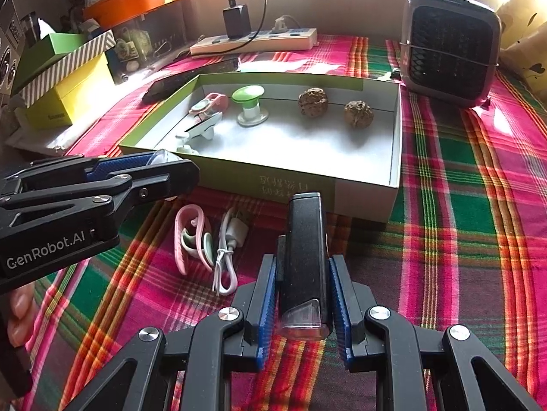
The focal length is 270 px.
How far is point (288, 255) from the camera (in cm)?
10.9
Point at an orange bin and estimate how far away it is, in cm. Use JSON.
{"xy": [135, 0], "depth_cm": 37.3}
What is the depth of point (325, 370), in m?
0.116
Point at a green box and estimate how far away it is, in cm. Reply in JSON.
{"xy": [284, 156], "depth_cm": 22.4}
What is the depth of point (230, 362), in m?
0.065
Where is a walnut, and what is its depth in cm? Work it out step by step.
Pixel: (313, 102)
Edges: (308, 89), (319, 116)
Size in the image = sqrt((319 - 308)^2 + (116 - 89)^2) = 29 px
Actual size: about 2.8 cm
Distance = focal length * actual size / size in the image = 270 * 2.8 / 29 = 26.1 cm
